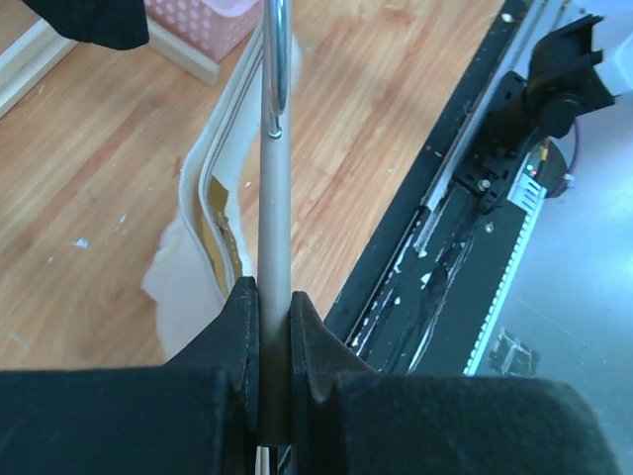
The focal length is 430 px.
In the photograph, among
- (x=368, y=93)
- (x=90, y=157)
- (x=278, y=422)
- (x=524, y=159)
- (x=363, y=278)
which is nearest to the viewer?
(x=278, y=422)

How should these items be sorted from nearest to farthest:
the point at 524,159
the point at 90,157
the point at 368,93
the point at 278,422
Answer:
the point at 278,422 < the point at 90,157 < the point at 368,93 < the point at 524,159

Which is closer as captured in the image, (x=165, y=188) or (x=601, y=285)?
(x=165, y=188)

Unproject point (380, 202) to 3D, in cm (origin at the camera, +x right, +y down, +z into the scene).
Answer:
(6.8, -3.8, 47.5)

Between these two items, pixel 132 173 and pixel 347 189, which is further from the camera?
pixel 347 189

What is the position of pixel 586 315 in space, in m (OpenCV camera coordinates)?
(0.312, 0.091, 0.519)

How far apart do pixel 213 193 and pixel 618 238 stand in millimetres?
581

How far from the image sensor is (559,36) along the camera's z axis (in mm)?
443

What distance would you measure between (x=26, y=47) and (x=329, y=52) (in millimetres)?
316

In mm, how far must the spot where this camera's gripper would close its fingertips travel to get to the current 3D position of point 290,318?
35

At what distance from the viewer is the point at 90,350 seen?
342 mm

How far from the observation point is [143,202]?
39.1 centimetres

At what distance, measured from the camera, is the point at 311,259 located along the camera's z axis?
430 millimetres

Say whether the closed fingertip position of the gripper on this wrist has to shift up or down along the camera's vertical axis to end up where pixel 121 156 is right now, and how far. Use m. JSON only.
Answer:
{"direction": "up", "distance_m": 0.097}

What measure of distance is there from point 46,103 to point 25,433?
45.0cm

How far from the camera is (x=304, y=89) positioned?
0.484m

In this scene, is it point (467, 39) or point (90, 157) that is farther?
point (467, 39)

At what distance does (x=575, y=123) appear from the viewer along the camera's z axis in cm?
60.8

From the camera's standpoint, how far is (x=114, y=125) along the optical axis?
1.318 ft

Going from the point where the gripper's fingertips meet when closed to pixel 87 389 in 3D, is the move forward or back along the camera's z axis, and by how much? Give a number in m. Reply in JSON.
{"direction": "back", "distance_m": 0.116}

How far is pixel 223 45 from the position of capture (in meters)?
0.427

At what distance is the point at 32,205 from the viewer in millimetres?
357

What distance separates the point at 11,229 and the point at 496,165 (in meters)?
0.520

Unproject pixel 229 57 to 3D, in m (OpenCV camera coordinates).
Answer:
(-0.096, -0.197, 0.464)

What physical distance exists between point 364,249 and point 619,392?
335 mm

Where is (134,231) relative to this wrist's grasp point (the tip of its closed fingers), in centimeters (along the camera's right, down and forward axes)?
(-15.6, -2.6, 23.2)
